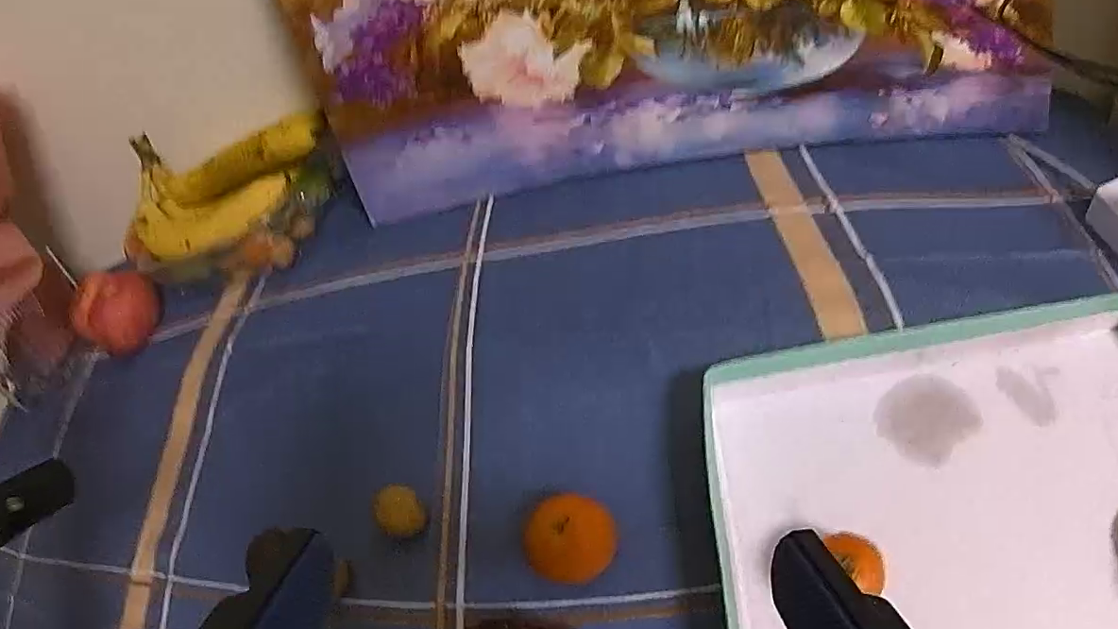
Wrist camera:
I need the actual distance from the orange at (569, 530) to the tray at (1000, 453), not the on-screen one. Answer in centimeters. 21.1
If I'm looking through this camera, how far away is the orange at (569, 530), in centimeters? 22.8
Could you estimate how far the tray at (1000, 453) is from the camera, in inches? 8.5
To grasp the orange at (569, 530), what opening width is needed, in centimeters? 3.8
